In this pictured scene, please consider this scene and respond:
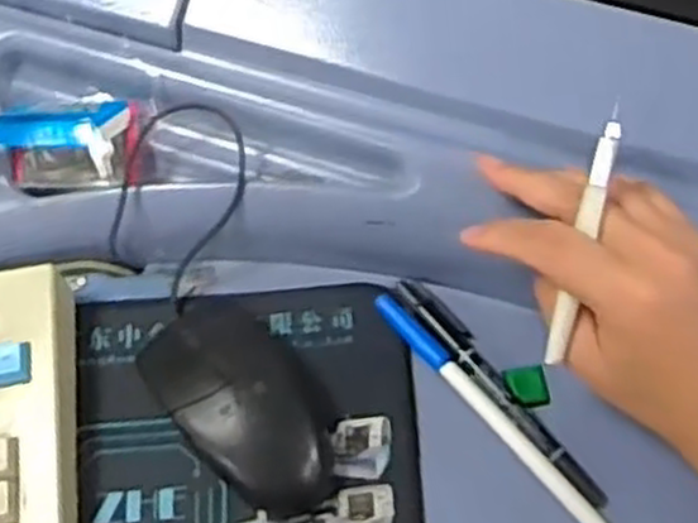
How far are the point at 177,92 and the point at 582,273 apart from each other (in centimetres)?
22.4

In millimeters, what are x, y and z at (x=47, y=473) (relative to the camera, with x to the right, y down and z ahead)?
(-135, 94, 451)

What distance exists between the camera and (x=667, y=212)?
423mm

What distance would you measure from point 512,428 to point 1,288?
253mm

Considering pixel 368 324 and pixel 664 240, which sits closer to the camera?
pixel 664 240

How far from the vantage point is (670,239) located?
1.352 feet

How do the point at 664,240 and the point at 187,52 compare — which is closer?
the point at 664,240

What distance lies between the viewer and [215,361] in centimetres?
46.5

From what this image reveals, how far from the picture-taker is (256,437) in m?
0.452

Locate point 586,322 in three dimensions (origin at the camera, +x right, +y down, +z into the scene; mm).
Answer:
(99, 26, 417)

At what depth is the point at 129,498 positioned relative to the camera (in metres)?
0.469

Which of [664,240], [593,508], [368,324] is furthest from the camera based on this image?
[368,324]

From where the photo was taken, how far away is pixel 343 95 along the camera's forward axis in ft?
1.608

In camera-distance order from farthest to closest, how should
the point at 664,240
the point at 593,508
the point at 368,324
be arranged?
the point at 368,324 > the point at 593,508 > the point at 664,240

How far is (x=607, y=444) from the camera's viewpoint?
46.9cm

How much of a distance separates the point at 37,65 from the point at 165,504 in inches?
9.30

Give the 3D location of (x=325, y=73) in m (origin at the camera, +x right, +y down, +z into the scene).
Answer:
(-0.012, -0.093, 0.494)

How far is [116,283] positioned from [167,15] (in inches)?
5.57

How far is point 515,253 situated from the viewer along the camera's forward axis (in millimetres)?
413

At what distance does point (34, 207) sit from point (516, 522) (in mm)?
279

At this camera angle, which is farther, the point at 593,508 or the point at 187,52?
the point at 187,52

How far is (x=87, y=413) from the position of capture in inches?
19.27

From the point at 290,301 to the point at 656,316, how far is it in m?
0.190
